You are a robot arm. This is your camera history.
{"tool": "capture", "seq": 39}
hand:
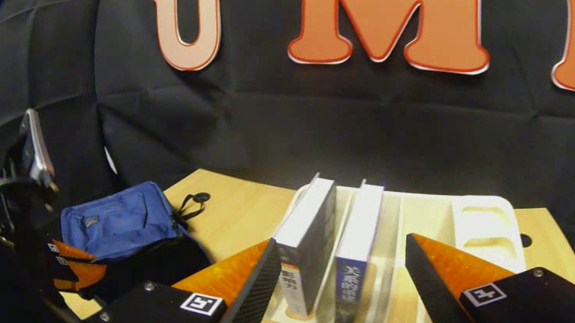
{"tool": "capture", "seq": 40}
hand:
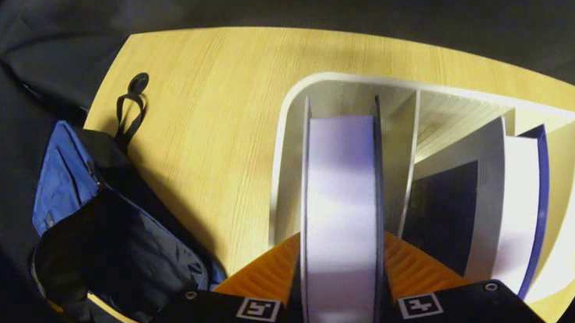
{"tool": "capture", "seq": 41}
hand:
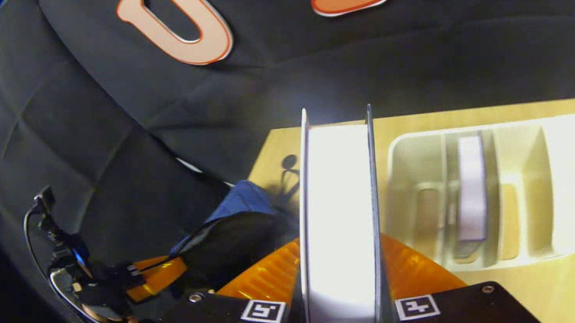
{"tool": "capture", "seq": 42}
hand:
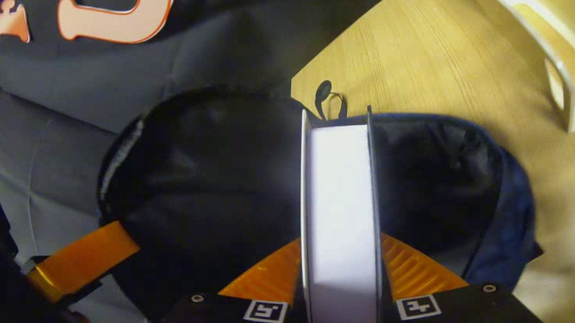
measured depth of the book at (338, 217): 116 millimeters.
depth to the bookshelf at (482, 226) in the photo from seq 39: 272 millimeters.
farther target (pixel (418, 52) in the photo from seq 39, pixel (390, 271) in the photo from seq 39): Pixel (390, 271) in the photo from seq 39.
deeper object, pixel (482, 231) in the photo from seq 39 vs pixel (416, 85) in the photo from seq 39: Pixel (416, 85) in the photo from seq 39.
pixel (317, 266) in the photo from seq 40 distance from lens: 104 millimeters.
